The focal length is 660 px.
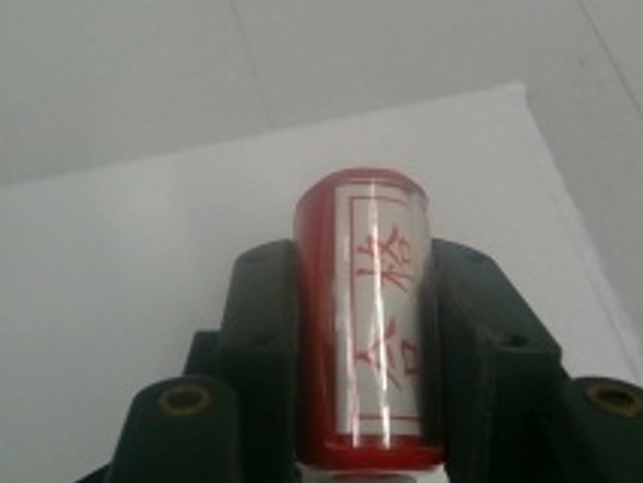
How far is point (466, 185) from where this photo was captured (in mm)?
155

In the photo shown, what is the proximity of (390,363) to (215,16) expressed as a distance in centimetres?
11.9

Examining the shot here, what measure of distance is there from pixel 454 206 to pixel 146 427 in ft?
0.341

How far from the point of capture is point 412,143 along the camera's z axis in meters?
0.159

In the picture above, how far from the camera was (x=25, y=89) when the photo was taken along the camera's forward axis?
0.519 feet

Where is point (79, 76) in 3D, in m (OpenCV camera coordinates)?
(-0.060, -0.041, 0.161)

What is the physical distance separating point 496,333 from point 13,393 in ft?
0.331

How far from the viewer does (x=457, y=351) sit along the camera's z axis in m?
0.082

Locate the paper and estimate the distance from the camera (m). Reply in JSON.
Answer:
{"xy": [83, 318], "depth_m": 0.137}

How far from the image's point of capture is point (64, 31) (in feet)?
0.543

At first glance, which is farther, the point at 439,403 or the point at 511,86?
the point at 511,86

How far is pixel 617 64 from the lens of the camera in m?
0.175

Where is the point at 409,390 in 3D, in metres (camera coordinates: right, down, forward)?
(0.011, 0.019, 0.085)

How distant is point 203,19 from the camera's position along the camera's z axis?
0.170 m

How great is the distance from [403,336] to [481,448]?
18 millimetres

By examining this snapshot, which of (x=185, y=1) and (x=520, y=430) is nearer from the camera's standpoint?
(x=520, y=430)

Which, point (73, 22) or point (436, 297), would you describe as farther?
point (73, 22)

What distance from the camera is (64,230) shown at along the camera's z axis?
14.4 centimetres

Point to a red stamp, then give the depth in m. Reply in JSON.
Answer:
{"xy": [366, 321], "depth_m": 0.088}
